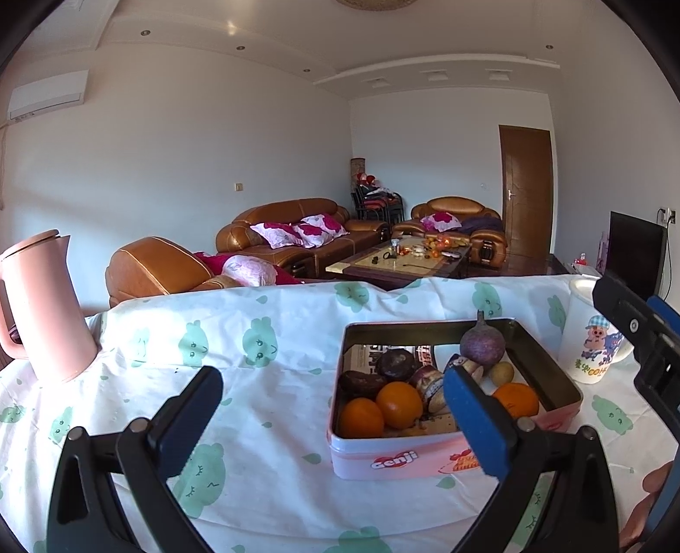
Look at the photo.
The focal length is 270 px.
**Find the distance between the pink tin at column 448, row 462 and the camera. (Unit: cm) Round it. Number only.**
13

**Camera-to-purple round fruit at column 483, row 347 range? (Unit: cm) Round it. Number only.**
23

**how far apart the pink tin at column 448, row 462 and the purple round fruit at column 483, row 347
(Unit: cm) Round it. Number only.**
13

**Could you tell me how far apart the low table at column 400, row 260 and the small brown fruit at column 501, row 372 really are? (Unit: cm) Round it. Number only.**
165

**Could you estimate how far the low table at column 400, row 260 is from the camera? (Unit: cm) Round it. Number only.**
183

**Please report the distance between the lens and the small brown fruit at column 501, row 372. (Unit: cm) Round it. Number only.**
21

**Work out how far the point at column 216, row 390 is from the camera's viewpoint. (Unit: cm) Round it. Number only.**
9

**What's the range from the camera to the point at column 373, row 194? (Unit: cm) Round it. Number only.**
406

